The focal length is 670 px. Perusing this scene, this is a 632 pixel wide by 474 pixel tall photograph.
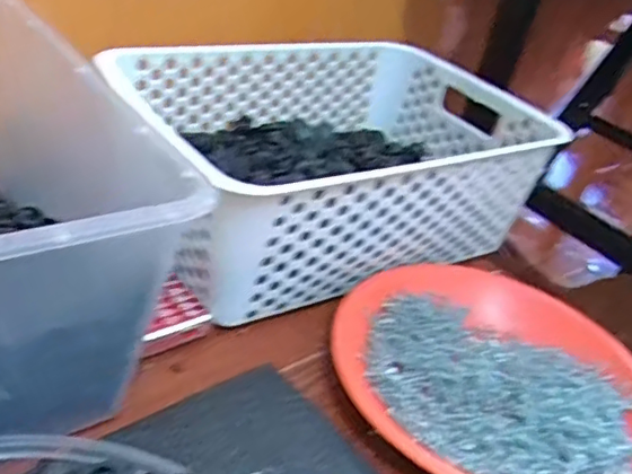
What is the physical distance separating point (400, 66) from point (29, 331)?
17.23 inches

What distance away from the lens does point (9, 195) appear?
45.4 cm

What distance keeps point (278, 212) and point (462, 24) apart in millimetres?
484

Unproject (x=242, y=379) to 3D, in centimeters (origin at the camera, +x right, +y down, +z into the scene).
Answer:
(-4.2, 8.1, 38.0)

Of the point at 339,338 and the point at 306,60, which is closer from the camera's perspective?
the point at 339,338

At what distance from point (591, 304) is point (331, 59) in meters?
0.653

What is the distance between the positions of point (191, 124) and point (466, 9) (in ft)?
1.224

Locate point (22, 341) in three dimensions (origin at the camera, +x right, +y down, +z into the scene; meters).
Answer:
(-0.121, 0.043, 0.269)

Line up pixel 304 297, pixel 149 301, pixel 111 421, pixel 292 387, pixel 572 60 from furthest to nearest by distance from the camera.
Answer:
pixel 572 60, pixel 304 297, pixel 292 387, pixel 111 421, pixel 149 301

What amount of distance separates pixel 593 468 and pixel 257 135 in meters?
0.330

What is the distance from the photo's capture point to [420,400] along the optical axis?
39.0cm

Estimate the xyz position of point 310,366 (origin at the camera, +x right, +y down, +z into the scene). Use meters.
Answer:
(-0.003, 0.078, 0.404)

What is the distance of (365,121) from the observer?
2.108ft

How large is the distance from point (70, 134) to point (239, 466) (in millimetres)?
212

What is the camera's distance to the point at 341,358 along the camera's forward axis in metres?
0.387

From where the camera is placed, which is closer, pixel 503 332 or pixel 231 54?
pixel 503 332

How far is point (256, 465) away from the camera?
0.333m

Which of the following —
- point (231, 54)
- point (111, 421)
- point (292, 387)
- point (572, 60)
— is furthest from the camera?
point (572, 60)

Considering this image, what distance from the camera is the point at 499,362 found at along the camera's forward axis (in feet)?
1.404

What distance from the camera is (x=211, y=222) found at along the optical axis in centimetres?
38.6

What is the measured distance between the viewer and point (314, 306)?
0.456 meters

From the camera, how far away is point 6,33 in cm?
42.1
